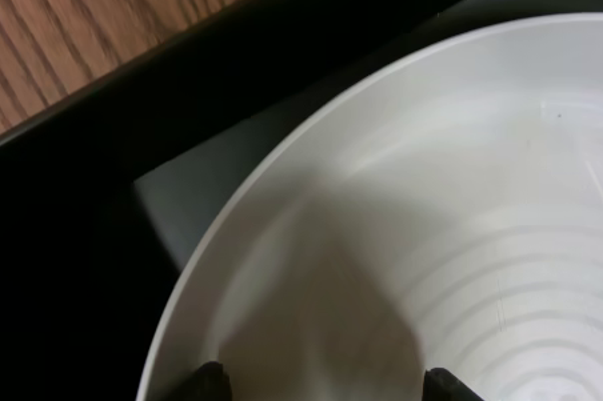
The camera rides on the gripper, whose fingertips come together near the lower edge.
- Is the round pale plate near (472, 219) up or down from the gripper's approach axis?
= up
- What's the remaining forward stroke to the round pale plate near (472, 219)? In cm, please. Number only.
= 2.3
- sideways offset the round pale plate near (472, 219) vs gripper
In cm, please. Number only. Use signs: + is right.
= 3.6
